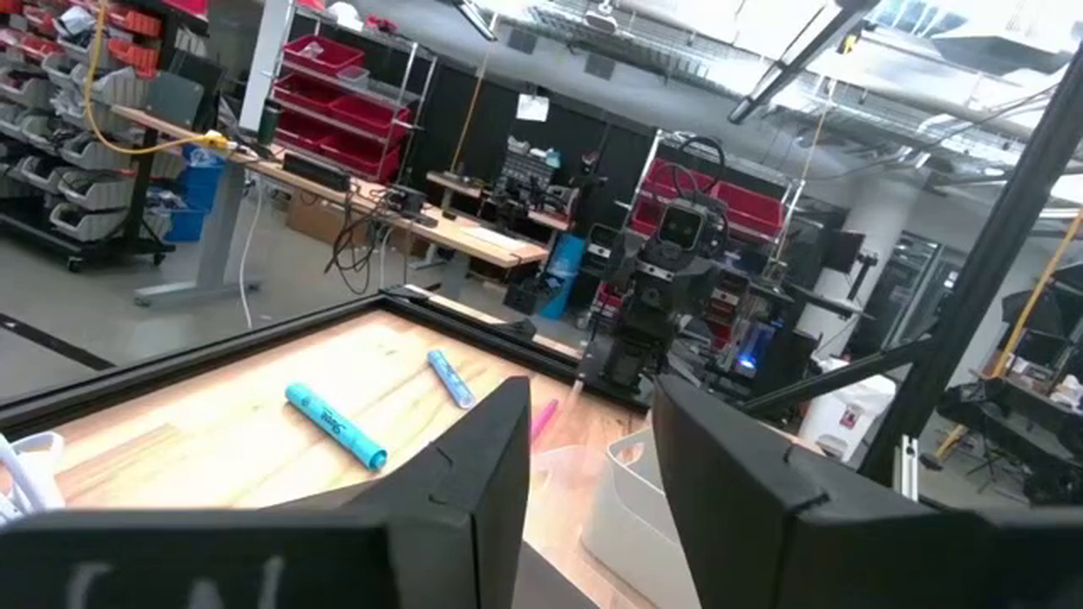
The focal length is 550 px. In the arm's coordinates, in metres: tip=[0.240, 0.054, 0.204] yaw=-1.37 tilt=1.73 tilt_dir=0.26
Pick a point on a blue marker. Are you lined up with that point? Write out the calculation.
Blue marker: pixel (302, 398)
Spot straight below the gripper: below the picture
Gap right in the picture ≈ -0.164 m
Gap up in the picture ≈ 0.347 m
Picture right, in the arm's axes = (cos(yaw), sin(yaw)) = (cos(-1.37), sin(-1.37)) = (0.199, -0.980)
Picture up, in the arm's axes = (-sin(yaw), cos(yaw)) = (0.980, 0.199)
Move = gap right × picture right + gap up × picture up = -0.164 × (0.199, -0.980) + 0.347 × (0.980, 0.199) = (0.307, 0.230) m
New position = tip + move = (0.240, 0.054) + (0.307, 0.230) = (0.547, 0.284) m
Distance to move = √(0.307² + 0.230²) = 0.384 m
Lined up (within 0.02 m)? 0.384 ≥ 0.02, so no
